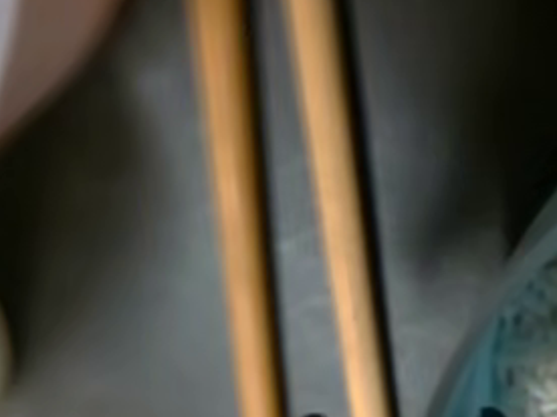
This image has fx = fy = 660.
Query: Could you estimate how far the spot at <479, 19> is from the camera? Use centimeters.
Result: 9.8 centimeters
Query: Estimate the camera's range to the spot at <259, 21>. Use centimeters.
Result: 10.9 centimeters
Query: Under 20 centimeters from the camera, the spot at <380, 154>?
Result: yes
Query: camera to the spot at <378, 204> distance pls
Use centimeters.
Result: 11.4 centimeters
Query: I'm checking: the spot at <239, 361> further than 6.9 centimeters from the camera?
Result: yes
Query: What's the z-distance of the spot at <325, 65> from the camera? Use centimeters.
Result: 10.6 centimeters
